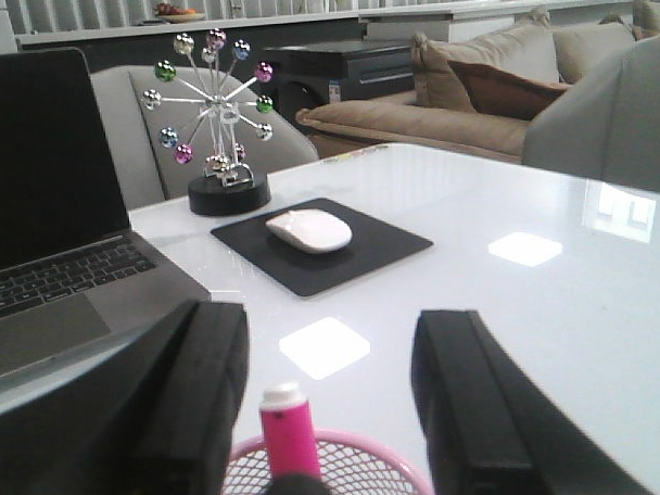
Does the spot at (409,80) or the spot at (432,166) sit farther from the camera? The spot at (409,80) is deeper.
Does the spot at (571,153) or the spot at (32,274) sit farther from the camera? The spot at (571,153) is deeper.
Does the spot at (213,236) or the spot at (100,358) sit farther from the camera? The spot at (213,236) is deeper.
What is the direct line distance between the spot at (571,153) and the spot at (100,358)? (Unit: cm) Roughly is fine. I get 85 cm.
In this picture, how far from the camera is the spot at (37,167)? (Unit: cm) Roughly is fine. Maybe 55 cm.
